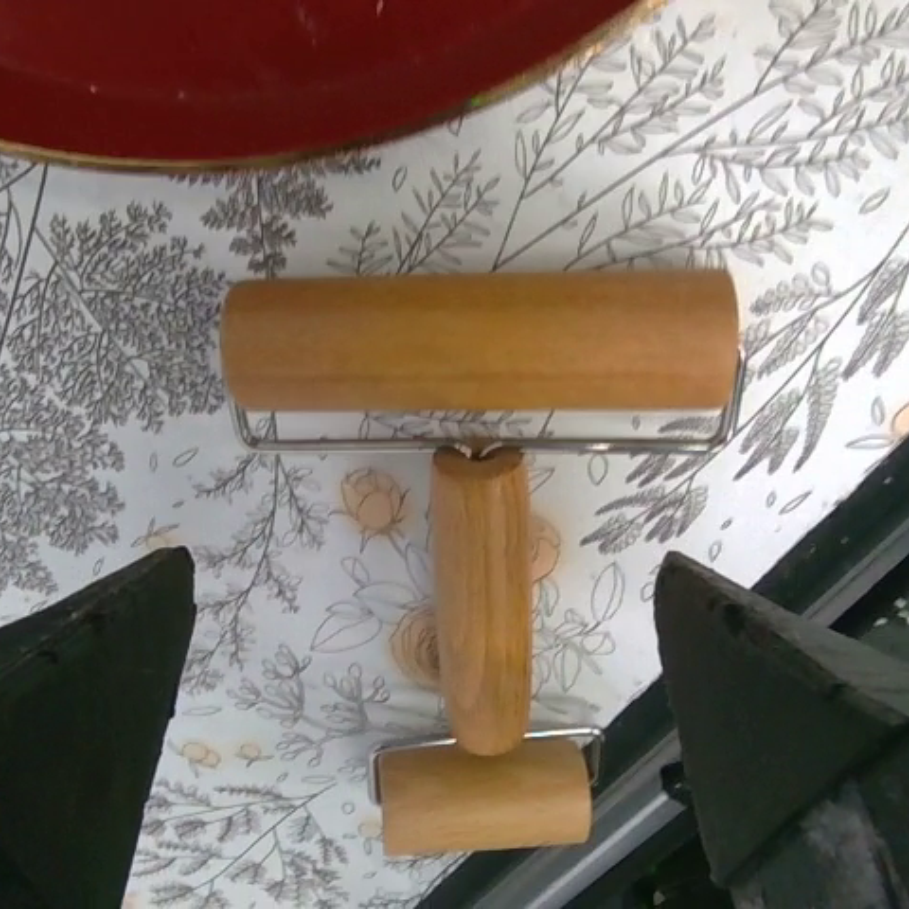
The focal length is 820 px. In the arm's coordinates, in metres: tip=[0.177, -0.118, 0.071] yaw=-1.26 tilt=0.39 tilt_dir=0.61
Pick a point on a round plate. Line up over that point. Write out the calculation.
Round plate: at (139, 84)
Going straight down, the gripper lands at: (444, 445)
Offset right in the picture ≈ -0.066 m
Offset up in the picture ≈ 0.077 m
Picture right, in the arm's axes = (cos(yaw), sin(yaw)) = (cos(-1.26), sin(-1.26)) = (0.306, -0.952)
Picture up, in the arm's axes = (-sin(yaw), cos(yaw)) = (0.952, 0.306)
Move = offset right × picture right + offset up × picture up = -0.066 × (0.306, -0.952) + 0.077 × (0.952, 0.306) = (0.053, 0.086) m
Target = tip + move = (0.177, -0.118) + (0.053, 0.086) = (0.230, -0.032) m
Distance to move = √(0.053² + 0.086²) = 0.101 m
Lined up before moving (within 0.02 m)? 0.101 ≥ 0.02, so no
